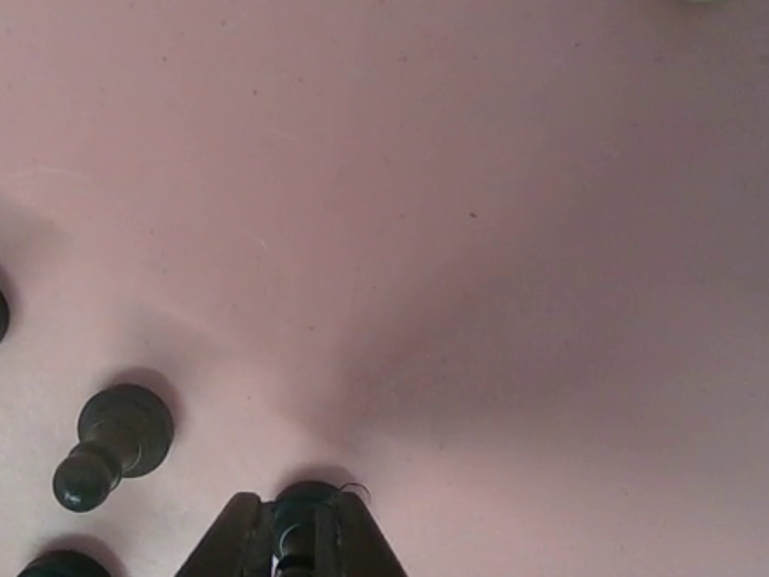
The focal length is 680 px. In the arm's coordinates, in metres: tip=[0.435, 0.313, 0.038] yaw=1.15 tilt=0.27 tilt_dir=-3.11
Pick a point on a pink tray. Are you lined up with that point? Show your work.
Pink tray: at (432, 134)
Spot straight below the gripper: (312, 480)
Error right in the picture ~ 0.017 m
Error up in the picture ~ 0.055 m
Picture right, in the arm's axes = (cos(yaw), sin(yaw)) = (cos(1.15), sin(1.15)) = (0.408, 0.913)
Picture up, in the arm's axes = (-sin(yaw), cos(yaw)) = (-0.913, 0.408)
Move = error right * picture right + error up * picture up = 0.017 * (0.408, 0.913) + 0.055 * (-0.913, 0.408) = (-0.043, 0.038) m
Goal = tip + move = (0.435, 0.313) + (-0.043, 0.038) = (0.392, 0.351) m
Length of the move = sqrt((-0.043)**2 + 0.038**2) = 0.057 m
Lined up (within 0.02 m)? 0.057 >= 0.02, so no
